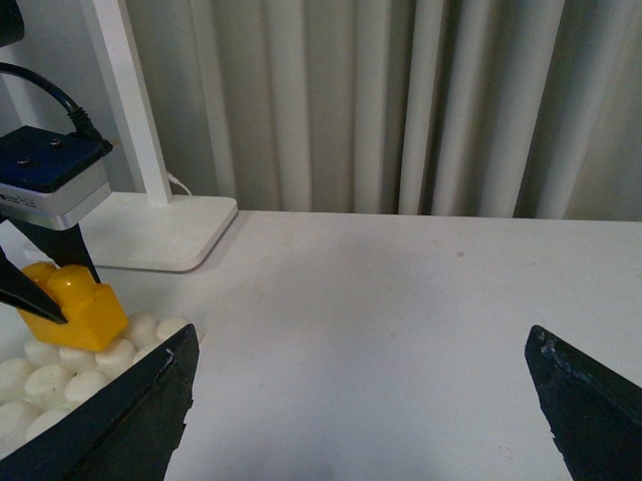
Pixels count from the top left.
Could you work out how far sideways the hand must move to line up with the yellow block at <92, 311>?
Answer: Left: 155 mm
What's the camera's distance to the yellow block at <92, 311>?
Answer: 254 mm
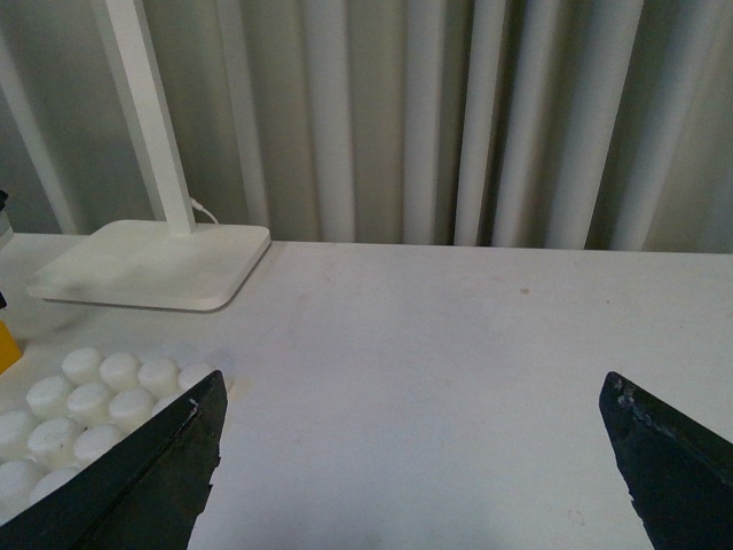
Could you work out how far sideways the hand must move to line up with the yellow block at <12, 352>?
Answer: Left: 293 mm
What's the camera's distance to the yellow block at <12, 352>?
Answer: 362 mm
